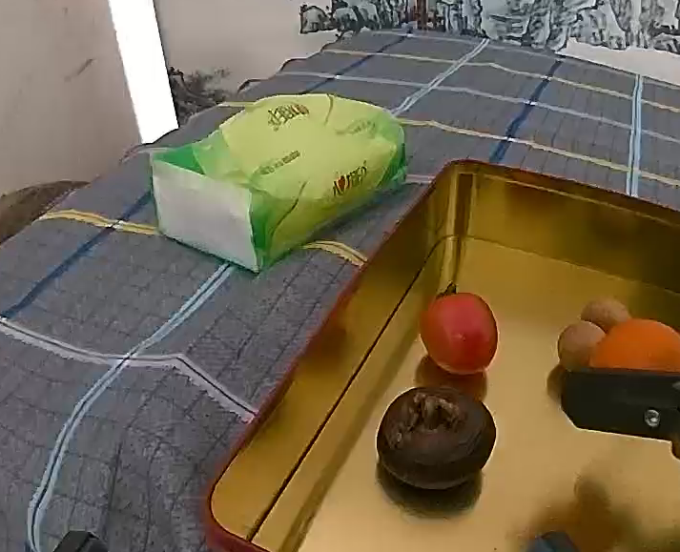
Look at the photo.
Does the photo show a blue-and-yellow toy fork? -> no
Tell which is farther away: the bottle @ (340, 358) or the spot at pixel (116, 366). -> I can't answer that: there isn't a bottle in the photo.
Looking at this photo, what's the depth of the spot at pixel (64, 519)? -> Roughly 19.4 centimeters from the viewpoint.
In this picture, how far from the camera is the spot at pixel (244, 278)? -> 30.7 centimeters or so.
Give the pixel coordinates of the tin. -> (561, 218)
